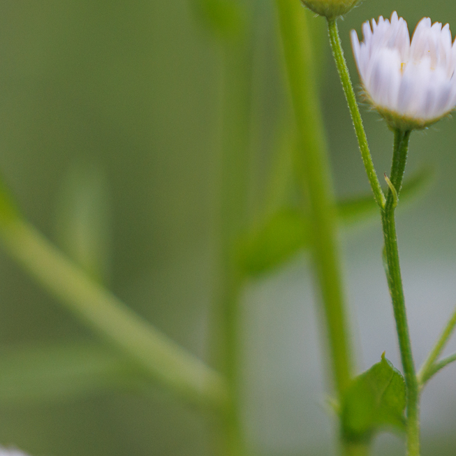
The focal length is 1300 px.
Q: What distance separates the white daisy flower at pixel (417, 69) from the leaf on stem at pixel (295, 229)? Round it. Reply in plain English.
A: Close to 0.04 m.
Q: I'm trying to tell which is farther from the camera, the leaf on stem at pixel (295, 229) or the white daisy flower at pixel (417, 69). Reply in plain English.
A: The leaf on stem is the more distant one.
